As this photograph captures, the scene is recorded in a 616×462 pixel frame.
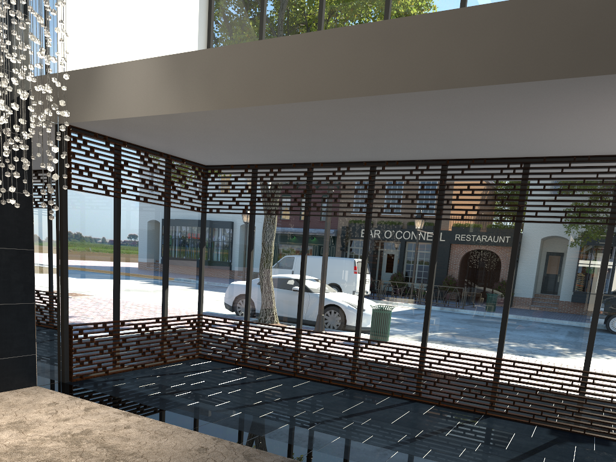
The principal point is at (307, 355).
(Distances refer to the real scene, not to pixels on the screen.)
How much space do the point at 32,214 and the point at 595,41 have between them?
16.8 ft

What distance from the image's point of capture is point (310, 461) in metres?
4.16

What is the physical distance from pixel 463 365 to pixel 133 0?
5726 millimetres

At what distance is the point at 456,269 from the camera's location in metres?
5.92

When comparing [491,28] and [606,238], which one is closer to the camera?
[491,28]

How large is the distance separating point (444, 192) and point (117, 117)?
11.6 feet

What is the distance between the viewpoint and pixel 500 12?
3.33 m

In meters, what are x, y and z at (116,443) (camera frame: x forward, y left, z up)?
(4.21, 1.56, -0.71)

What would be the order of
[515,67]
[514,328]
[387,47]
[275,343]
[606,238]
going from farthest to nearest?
[275,343] > [514,328] > [606,238] > [387,47] > [515,67]

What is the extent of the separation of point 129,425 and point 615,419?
15.6ft

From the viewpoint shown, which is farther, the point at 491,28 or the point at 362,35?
the point at 362,35

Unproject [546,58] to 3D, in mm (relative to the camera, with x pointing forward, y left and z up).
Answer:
(3232, -1486, 1854)

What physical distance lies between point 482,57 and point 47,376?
520 centimetres

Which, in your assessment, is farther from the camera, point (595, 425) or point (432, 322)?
point (432, 322)

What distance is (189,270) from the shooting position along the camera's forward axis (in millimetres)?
7534

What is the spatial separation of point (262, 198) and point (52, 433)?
4.13 meters

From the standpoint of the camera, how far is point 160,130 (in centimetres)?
543

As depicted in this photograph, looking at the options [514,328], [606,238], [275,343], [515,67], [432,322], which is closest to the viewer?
[515,67]

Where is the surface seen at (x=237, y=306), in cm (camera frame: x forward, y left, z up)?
(749, 101, 71)

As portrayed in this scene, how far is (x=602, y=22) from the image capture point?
3.07 m

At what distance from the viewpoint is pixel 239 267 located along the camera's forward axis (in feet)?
24.3

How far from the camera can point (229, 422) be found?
16.3 feet

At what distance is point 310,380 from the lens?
275 inches
